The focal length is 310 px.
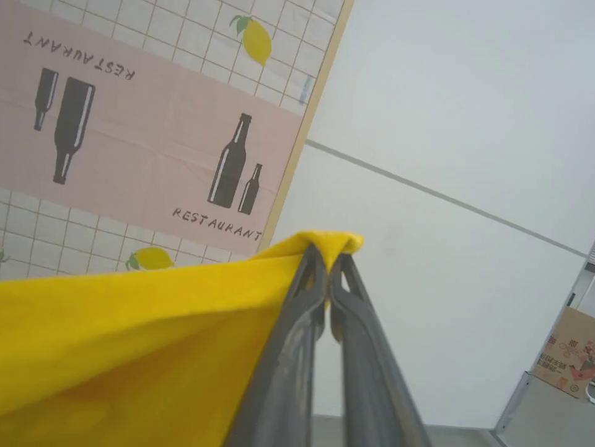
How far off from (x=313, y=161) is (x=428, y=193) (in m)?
0.361

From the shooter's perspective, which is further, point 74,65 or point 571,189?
point 571,189

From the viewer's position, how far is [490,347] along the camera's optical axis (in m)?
1.057

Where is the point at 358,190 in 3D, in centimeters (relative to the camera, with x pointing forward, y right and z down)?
(84.0, 17.1, -9.0)

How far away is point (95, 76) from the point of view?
55.5 centimetres

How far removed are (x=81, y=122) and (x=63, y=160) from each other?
0.075m

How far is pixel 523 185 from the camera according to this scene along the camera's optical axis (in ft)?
3.026

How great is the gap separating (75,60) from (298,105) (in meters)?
0.412

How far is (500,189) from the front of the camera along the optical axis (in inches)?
35.81

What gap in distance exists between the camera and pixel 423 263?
0.929m

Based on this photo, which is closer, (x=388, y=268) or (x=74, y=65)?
(x=74, y=65)

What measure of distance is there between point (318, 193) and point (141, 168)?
1.382 ft

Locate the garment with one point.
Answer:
(75,347)

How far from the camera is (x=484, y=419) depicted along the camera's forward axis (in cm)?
113.9

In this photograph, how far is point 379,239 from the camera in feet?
2.908

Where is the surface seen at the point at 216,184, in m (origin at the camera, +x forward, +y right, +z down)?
(0.627, -0.161, -0.079)

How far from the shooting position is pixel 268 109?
64.3 centimetres

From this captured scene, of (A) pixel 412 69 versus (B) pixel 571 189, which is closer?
(A) pixel 412 69
